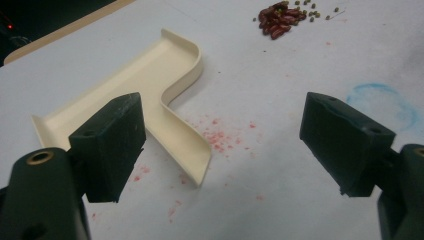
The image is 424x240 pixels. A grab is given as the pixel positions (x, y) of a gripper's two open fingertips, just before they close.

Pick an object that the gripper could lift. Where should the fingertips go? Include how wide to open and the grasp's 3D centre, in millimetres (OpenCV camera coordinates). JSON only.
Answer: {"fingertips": [[188, 65], [213, 59]], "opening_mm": 28, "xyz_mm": [-12, -63, 237]}

